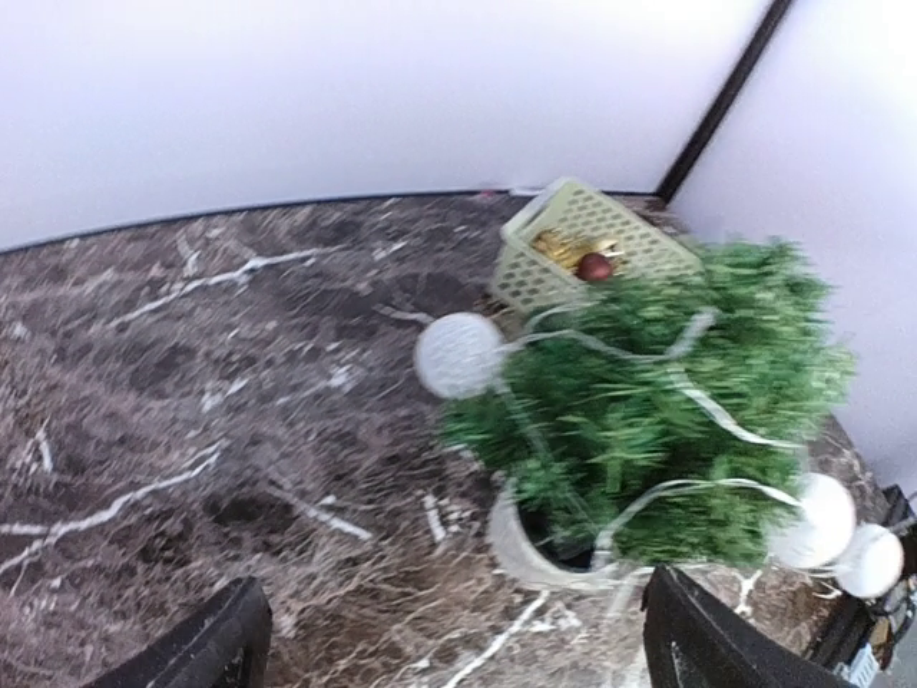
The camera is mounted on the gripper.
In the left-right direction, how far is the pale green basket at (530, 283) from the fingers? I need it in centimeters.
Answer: 8.2cm to the right
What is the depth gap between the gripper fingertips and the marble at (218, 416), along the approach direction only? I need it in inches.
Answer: 9.7in
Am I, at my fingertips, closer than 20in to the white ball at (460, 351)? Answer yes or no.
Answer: yes
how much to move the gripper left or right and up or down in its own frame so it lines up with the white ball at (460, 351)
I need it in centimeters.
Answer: 0.4cm to the right / 2.7cm down
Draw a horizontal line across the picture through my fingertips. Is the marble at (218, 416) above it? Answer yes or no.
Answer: yes
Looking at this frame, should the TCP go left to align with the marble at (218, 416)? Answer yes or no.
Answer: yes
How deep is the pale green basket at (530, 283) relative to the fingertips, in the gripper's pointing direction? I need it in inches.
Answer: 16.4in
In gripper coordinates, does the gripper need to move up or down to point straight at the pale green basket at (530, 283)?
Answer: down
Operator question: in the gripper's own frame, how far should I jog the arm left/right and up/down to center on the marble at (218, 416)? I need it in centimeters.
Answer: 18.6cm to the left / 11.2cm down
